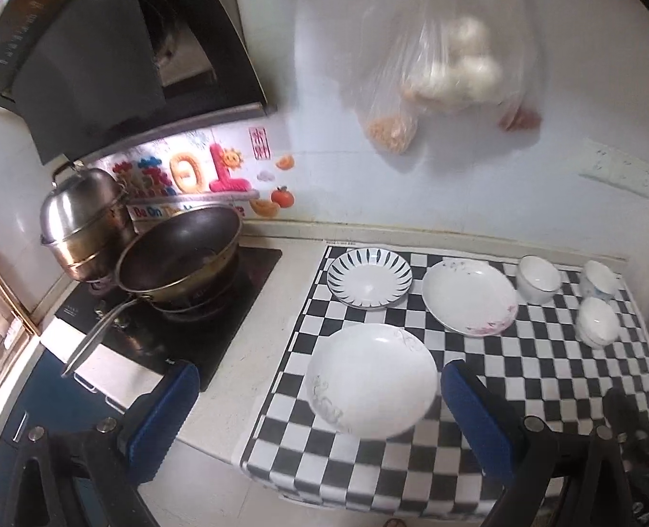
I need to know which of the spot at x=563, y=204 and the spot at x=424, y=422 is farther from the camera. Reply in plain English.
Looks like the spot at x=563, y=204.
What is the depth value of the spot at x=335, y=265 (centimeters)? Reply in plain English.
Its depth is about 65.6 cm.
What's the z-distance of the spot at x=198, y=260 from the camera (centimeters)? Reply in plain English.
Estimated at 64.8 cm.
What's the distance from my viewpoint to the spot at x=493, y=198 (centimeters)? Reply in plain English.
56.4 cm, roughly.
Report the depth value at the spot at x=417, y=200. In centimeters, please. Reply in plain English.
Close to 62.8 cm.
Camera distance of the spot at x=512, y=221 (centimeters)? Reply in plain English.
The camera is 58.1 cm from the spot at x=512, y=221.
